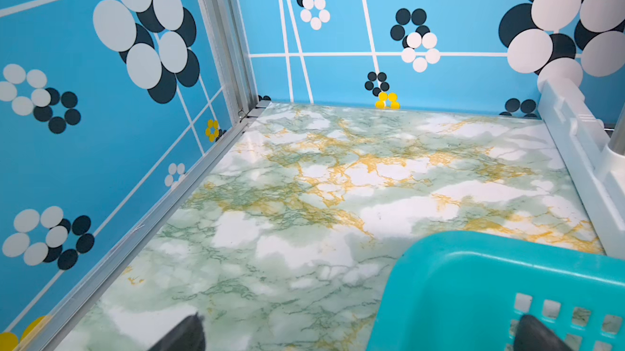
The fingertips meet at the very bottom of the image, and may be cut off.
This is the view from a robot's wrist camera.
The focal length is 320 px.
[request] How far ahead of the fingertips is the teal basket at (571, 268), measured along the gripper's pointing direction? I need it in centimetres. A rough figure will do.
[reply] Roughly 3 centimetres
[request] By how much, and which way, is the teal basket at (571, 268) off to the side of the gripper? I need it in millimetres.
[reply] Right: 85 millimetres
